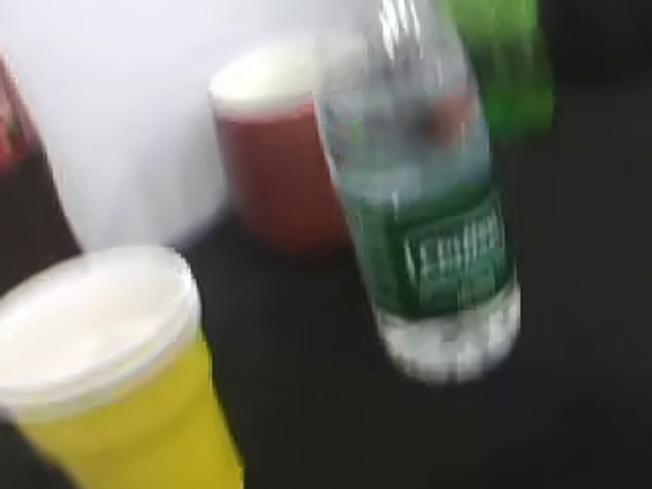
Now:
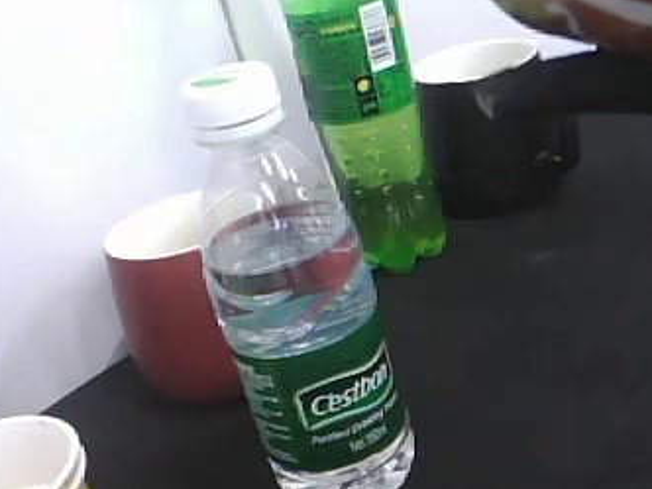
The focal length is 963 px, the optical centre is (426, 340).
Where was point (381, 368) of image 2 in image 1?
[492, 216]
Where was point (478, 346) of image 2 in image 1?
[587, 211]
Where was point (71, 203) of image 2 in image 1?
[177, 48]
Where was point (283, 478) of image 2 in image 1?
[387, 324]
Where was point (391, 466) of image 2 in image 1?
[496, 318]
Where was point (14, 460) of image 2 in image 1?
[126, 293]
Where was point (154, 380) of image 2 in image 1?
[260, 235]
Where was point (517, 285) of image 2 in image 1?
[631, 150]
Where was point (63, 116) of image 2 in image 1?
out of view
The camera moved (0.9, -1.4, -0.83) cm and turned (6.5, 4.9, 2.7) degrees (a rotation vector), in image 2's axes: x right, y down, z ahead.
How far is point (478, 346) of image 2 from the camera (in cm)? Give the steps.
In image 1: (587, 211)
Lens distortion: small
Corrected for the turn = (587, 211) rotated by (-6.5, -4.9, -2.7) degrees = (499, 316)
Shift in y = 316 - 346 = -30 px
Pixels from centre = 316 - 340 = -24 px
Depth = (focal length * move down - pixels from centre * move ahead) / shift = (963 * (-1.4) - (-24) * (-0.83)) / (-30) = (-1348.2 - 19.92) / (-30) = -1368.12 / (-30) = 45.6 cm
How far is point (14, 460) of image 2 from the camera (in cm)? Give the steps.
In image 1: (126, 293)
Lens distortion: small
Corrected for the turn = (126, 293) rotated by (-6.5, -4.9, -2.7) degrees = (33, 419)
Shift in y = 419 - 460 = -41 px
Pixels from centre = 419 - 340 = 79 px
Depth = (focal length * move down - pixels from centre * move ahead) / shift = (963 * (-1.4) - 79 * (-0.83)) / (-41) = (-1348.2 - (-65.57)) / (-41) = -1282.63 / (-41) = 31.3 cm
